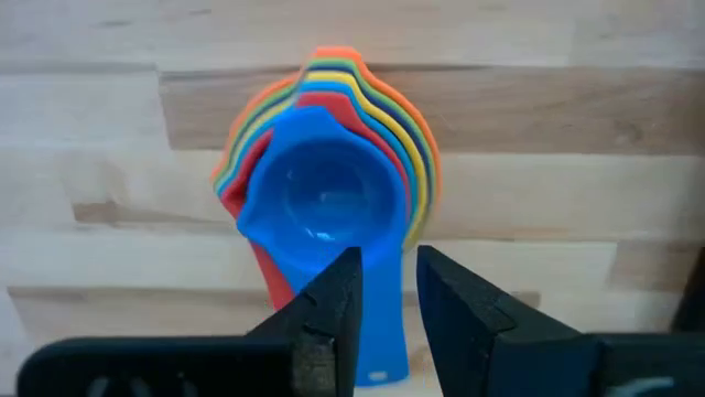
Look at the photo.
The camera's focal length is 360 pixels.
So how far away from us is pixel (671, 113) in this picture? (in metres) It's about 0.184 metres away.
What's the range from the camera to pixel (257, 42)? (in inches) 6.8 inches or so.
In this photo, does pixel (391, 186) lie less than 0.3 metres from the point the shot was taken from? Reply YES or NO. YES.
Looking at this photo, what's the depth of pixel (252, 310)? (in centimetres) Its depth is about 23.1 centimetres.
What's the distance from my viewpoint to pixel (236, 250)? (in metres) 0.215 metres, roughly.
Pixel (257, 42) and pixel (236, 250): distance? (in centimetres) Close to 11.8 centimetres.
